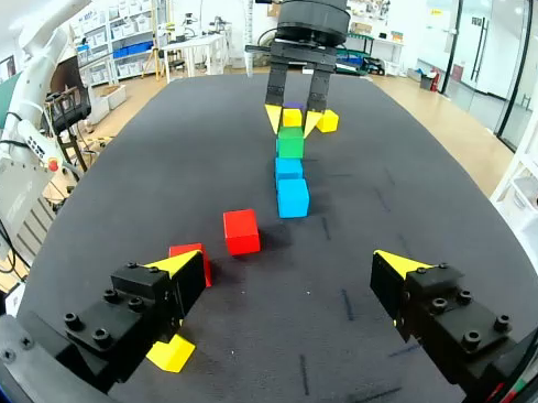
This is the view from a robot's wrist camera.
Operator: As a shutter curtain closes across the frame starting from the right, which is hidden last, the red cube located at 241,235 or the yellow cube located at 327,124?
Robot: the red cube
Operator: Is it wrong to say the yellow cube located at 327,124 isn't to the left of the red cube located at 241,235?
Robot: no
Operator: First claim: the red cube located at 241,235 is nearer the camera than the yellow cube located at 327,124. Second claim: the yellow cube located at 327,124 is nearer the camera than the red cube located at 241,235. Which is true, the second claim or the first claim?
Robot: the first claim
